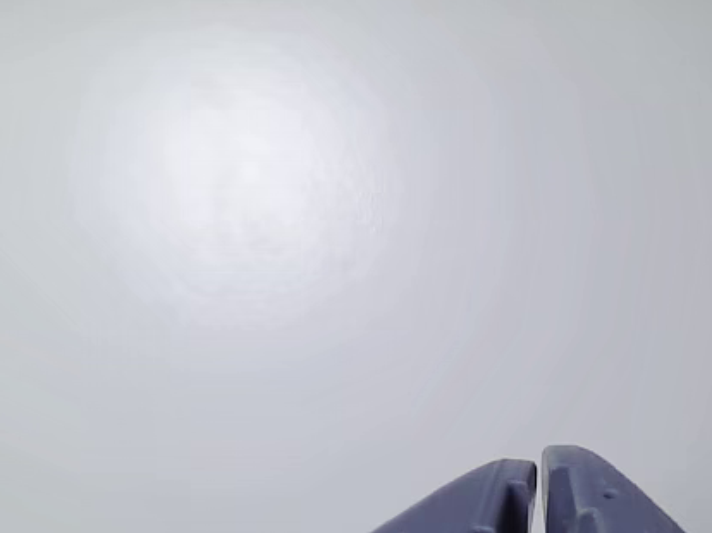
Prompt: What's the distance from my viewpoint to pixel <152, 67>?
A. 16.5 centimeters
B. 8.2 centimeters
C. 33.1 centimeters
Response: C.

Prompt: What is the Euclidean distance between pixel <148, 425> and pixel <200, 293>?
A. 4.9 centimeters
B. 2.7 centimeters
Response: A.

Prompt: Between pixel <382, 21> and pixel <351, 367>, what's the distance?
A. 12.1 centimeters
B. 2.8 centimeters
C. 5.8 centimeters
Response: A.

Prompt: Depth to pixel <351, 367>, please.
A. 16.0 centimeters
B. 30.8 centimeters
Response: B.

